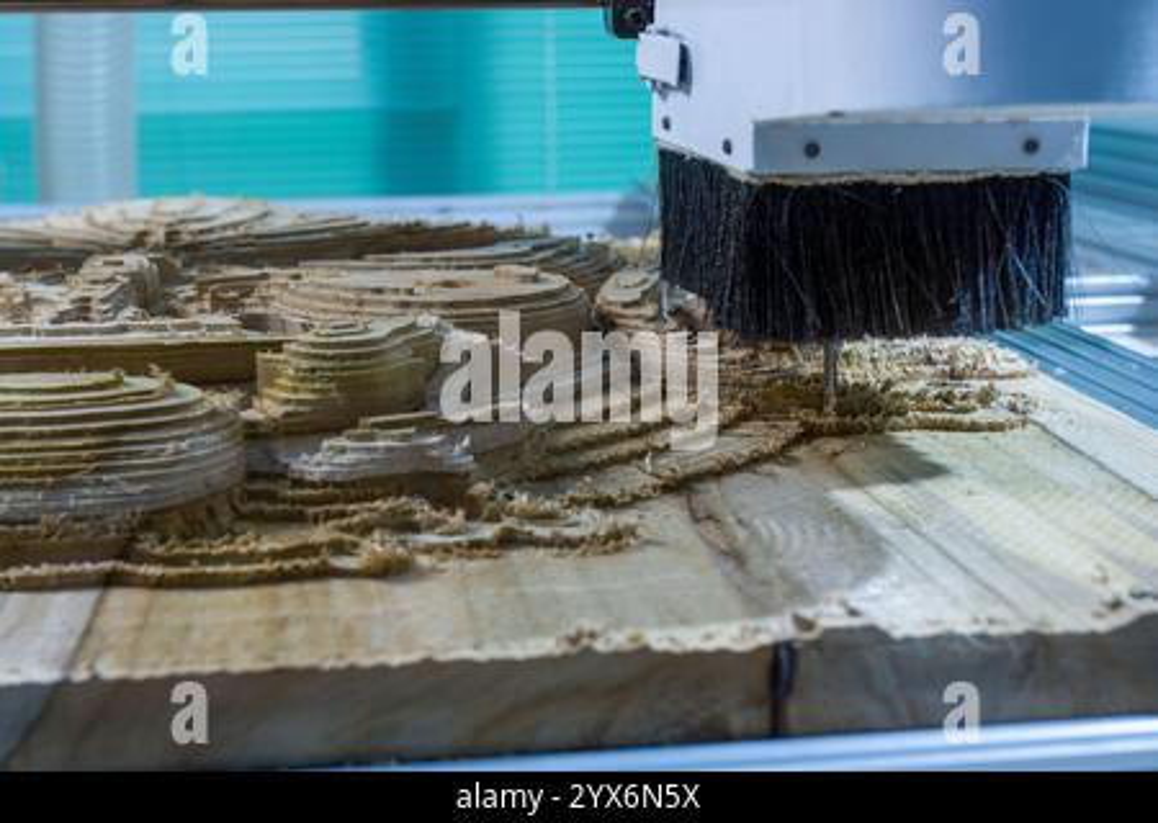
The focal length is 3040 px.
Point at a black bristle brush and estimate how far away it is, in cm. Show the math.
Pixel: (865, 250)
Endpoints: (665, 245), (1066, 261)
Span in pixels = √((1066 − 665)² + (261 − 245)²) = 401 px
Actual span ≈ 13.0 cm
Depth = focal length × actual span ÷ span in pixels = 3040 × 13.0 ÷ 401 = 98.6 cm
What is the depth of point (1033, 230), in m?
0.989
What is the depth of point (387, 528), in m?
0.917
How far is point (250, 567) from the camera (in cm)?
88.2
